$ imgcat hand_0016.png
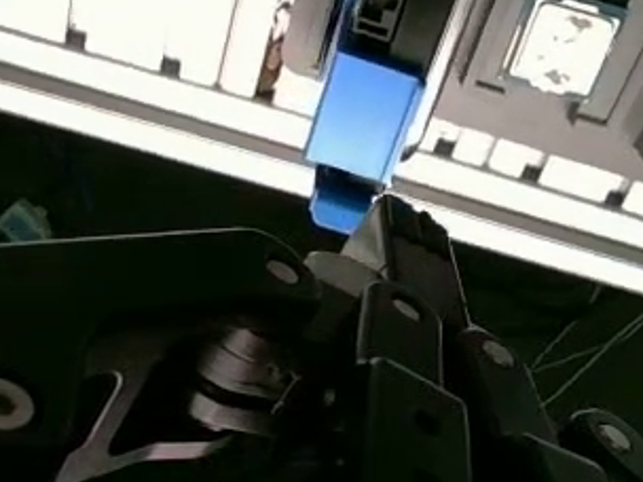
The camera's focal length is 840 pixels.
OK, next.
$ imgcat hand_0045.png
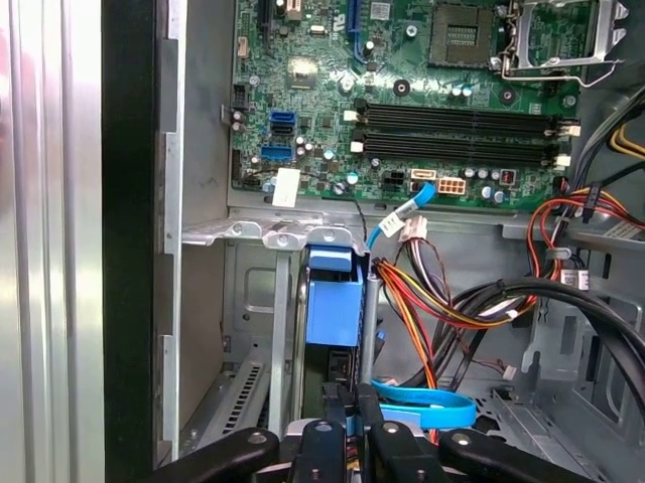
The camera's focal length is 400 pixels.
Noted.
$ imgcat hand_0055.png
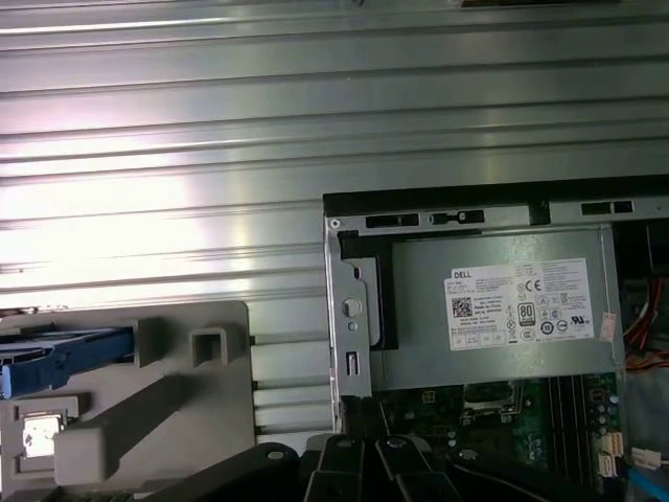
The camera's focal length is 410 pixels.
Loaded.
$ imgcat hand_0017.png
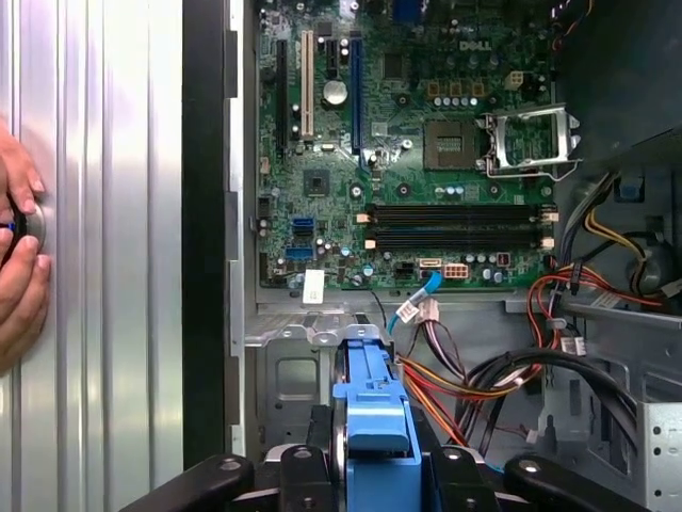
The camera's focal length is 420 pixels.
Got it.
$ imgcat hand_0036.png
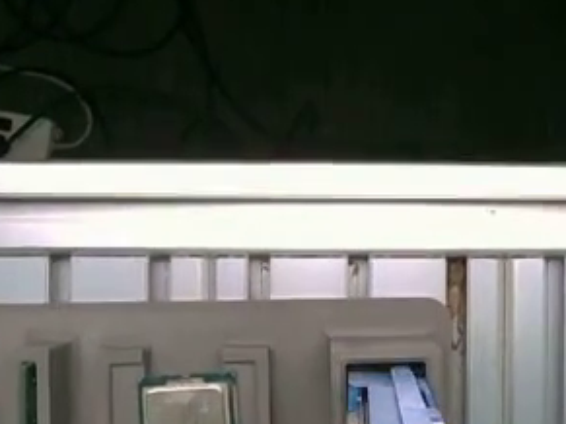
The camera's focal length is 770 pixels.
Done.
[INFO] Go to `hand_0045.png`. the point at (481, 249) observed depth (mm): 307
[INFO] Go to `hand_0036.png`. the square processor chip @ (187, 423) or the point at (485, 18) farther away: point at (485, 18)
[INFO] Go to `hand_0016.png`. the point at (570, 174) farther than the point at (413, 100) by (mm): 176
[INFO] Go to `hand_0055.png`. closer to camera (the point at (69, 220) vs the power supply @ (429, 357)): power supply @ (429, 357)
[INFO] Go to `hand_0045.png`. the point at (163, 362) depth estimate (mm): 155
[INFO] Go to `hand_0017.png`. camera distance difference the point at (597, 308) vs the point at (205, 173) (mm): 93
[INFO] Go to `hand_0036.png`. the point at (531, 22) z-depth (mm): 1122
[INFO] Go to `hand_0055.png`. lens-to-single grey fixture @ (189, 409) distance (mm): 358
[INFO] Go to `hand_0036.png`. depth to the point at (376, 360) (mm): 270
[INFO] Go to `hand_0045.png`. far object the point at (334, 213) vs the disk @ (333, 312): point at (334, 213)
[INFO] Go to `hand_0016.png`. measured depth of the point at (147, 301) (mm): 97
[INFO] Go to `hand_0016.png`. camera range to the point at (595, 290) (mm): 1362
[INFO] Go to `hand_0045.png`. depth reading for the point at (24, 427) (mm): 345
